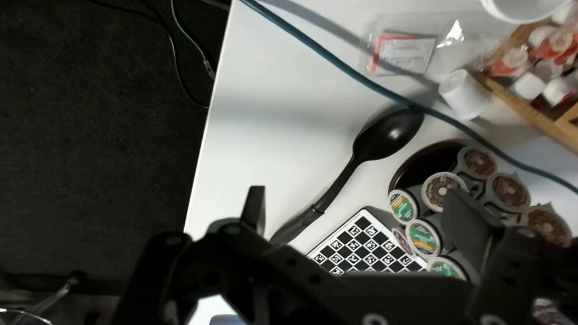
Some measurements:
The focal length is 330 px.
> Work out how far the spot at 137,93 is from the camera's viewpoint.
1272 millimetres
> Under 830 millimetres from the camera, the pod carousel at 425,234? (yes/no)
yes
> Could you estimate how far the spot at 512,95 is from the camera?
387 millimetres
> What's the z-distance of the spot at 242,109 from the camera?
399 millimetres
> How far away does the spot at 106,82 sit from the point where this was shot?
1232 millimetres
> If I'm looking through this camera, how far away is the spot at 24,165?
1383 millimetres
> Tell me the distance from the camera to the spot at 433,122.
445 millimetres
